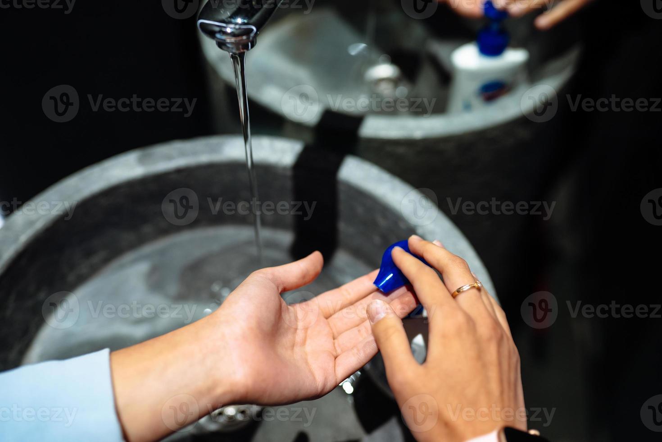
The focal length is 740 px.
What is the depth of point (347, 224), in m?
0.74
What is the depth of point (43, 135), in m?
0.85
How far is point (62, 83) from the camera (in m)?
0.82
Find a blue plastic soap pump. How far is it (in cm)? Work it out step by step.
Position in the image: (391, 270)
Endpoints: (383, 292), (405, 239)
Apparent size = √((405 − 383)² + (292 − 239)²) = 57 px
Physical size ≈ 4.8 cm
Distance = focal length × physical size / apparent size = 740 × 4.8 / 57 = 62.3 cm
